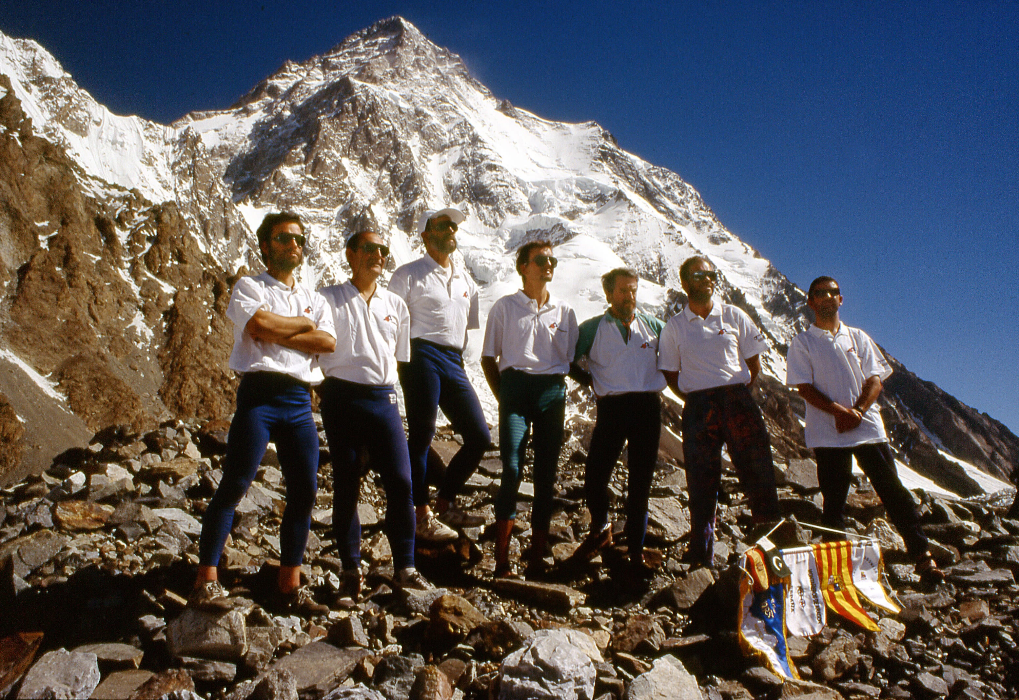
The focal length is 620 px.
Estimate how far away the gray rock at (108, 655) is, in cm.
305.1
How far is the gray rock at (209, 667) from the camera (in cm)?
301.0
